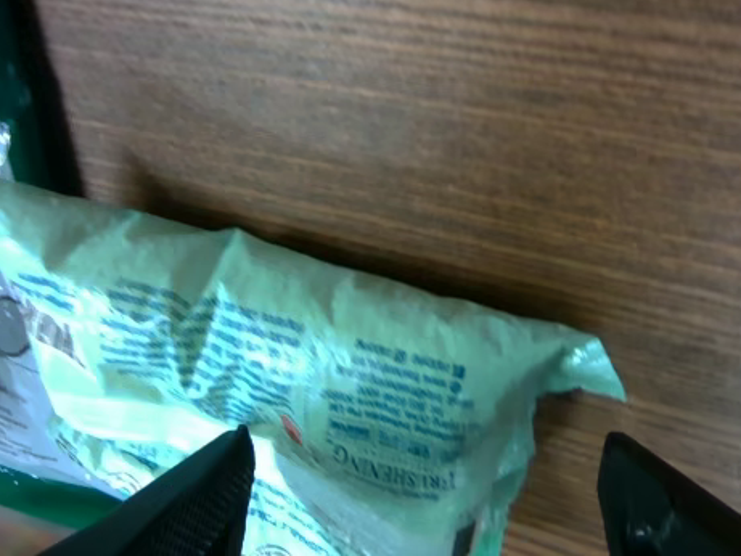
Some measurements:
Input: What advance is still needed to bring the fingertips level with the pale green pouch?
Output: 5 mm
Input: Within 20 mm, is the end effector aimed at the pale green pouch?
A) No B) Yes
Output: A
